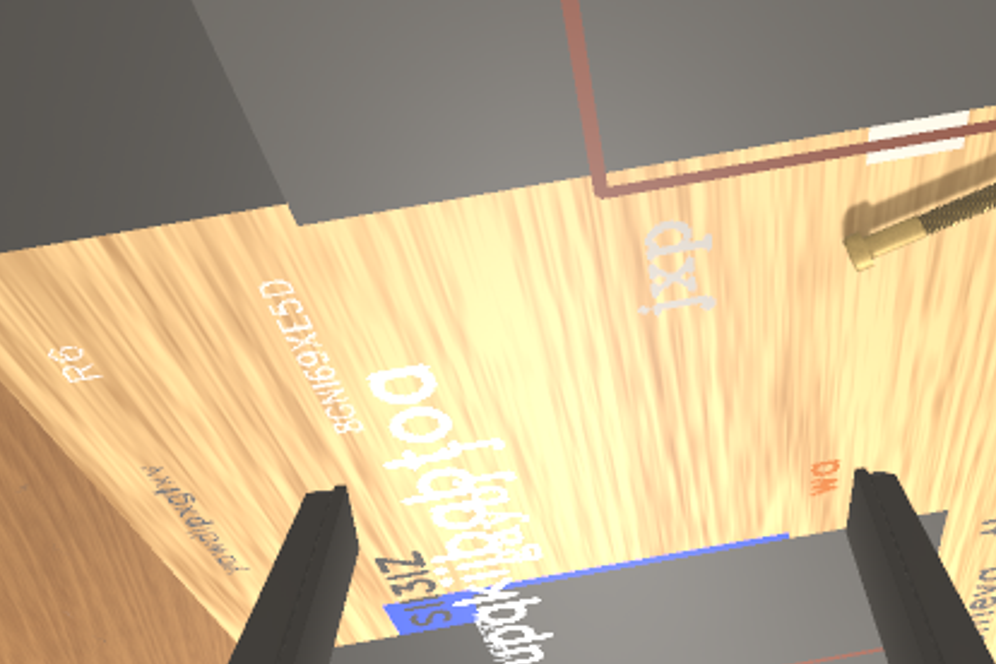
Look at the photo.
> Is the robot's tool lined up with the bolt, allowing 4 cm of error?
Options: No | Yes
No
> Would the gripper have to move left or right to meet pixel (374,350)?
Options: right | left
left
> End effector frame, image vertical: up or down toward pixel (460,662)?
Options: down | up
down
> sideways move needed to align with pixel (460,662)?
Options: 4.4 cm right | 4.4 cm left
4.4 cm left
> Distance from the jaw tips to the bolt along the approach axis?
Options: 7.7 cm | 29.4 cm | 18.9 cm | 12.1 cm
7.7 cm
> How far is pixel (460,662) from where the picture was taken?
Options: 29.8 cm | 55.7 cm | 8.5 cm | 15.9 cm
29.8 cm
